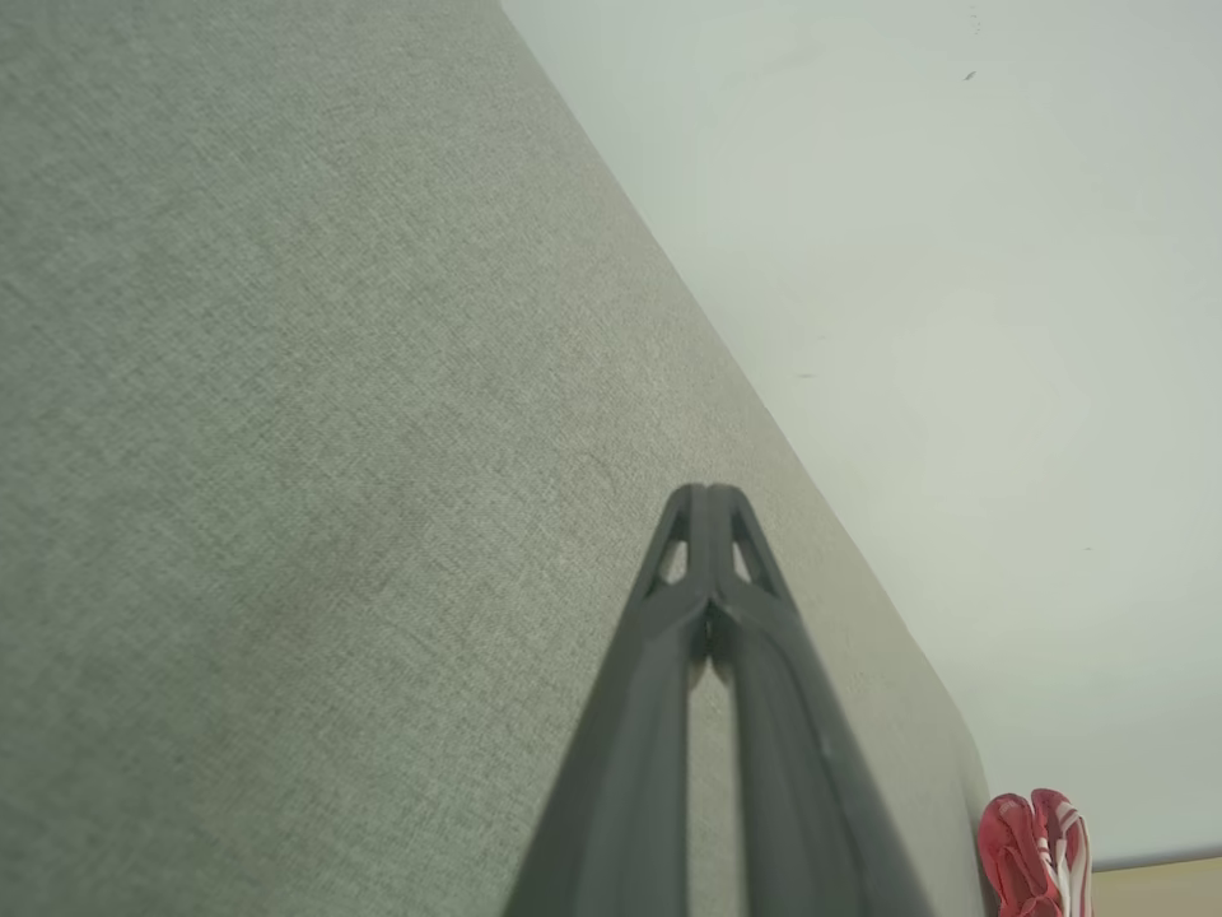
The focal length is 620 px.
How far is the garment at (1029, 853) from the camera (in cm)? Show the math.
True size: about 8.4 cm
Endpoints: (981, 855), (1089, 851)
Size in the image = sqrt((1089 - 981)^2 + (855 - 851)^2) = 108 px
Distance = focal length * true size / size in the image = 620 * 8.4 / 108 = 48.2 cm
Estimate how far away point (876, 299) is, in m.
0.602
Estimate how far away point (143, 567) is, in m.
0.126
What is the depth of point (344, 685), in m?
0.151
